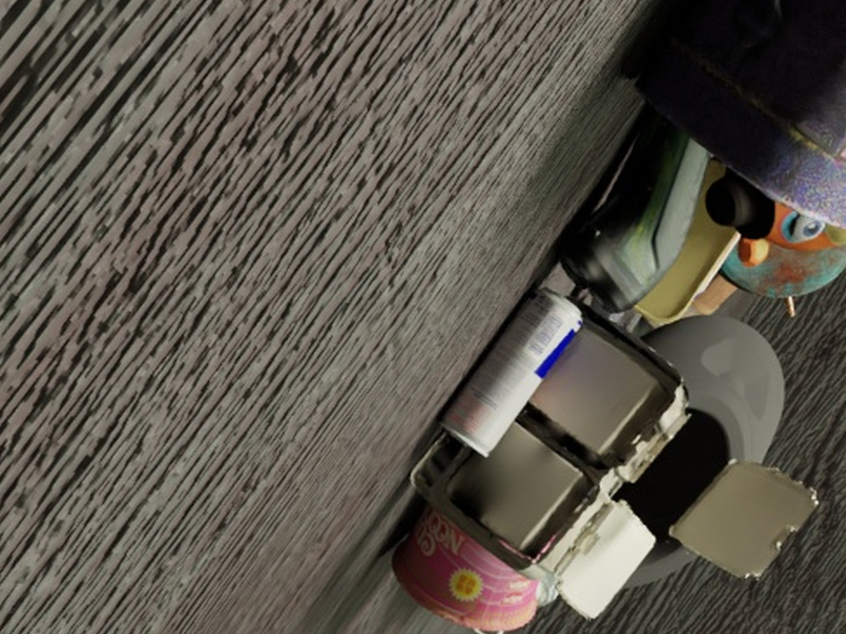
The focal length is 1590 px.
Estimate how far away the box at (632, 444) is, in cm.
90.0
